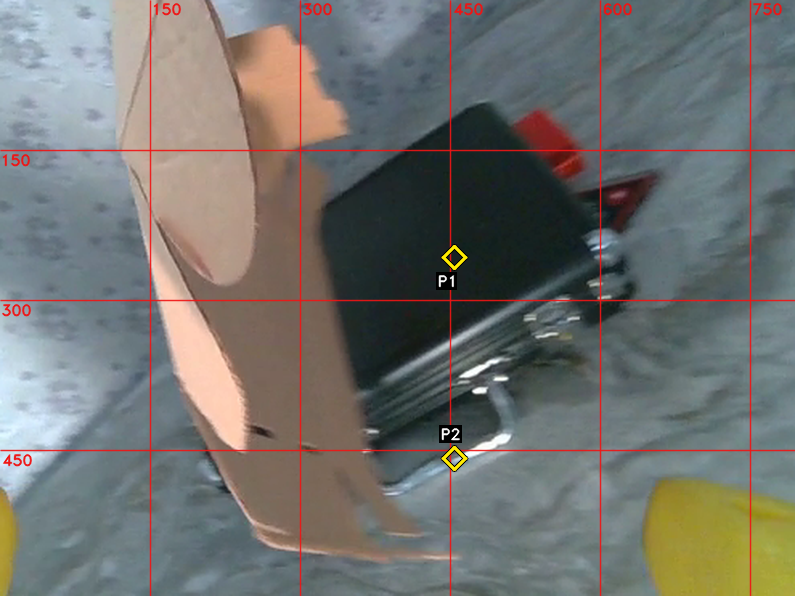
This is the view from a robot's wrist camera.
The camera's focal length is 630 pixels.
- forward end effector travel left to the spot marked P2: 23.0 centimetres
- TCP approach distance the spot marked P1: 30.2 centimetres
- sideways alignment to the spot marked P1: right 8.3 centimetres
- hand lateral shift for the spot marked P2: right 7.9 centimetres
